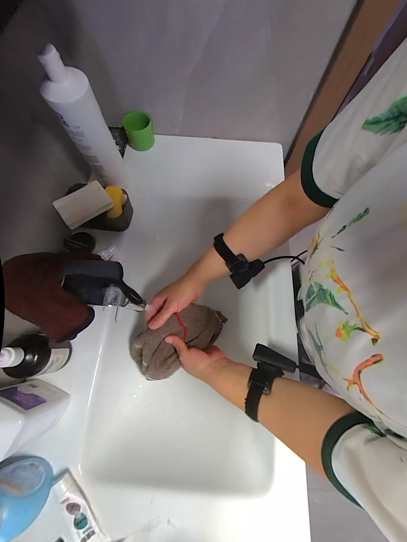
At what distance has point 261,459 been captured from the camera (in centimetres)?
39.7

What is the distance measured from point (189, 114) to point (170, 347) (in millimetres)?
607

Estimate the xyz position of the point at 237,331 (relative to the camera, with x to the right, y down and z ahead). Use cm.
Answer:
(8.2, 14.6, 50.8)

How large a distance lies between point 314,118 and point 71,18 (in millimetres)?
593

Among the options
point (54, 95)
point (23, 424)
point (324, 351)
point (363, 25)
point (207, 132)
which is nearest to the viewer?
point (324, 351)

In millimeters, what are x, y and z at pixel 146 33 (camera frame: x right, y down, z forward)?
(-116, -487, 432)

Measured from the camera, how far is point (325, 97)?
47.3 centimetres

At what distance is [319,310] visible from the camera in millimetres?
236

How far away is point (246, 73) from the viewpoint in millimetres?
531

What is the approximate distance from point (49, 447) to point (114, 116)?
0.819 meters

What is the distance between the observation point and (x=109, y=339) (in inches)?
18.25

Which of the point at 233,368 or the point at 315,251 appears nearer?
the point at 315,251

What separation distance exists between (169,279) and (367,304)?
50.0 centimetres

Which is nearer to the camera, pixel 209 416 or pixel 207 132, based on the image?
pixel 209 416

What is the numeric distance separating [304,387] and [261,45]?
73.4 centimetres

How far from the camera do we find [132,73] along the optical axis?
1.894 feet

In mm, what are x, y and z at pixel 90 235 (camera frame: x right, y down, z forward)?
(-273, -87, 510)

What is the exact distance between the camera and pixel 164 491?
0.358 metres

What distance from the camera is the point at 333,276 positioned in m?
0.212

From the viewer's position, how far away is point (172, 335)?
0.431m

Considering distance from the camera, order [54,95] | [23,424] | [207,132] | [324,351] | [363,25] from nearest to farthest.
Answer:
[324,351] < [23,424] < [54,95] < [363,25] < [207,132]

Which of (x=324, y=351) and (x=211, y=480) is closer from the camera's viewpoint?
(x=324, y=351)

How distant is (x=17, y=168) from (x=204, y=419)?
67.7 cm
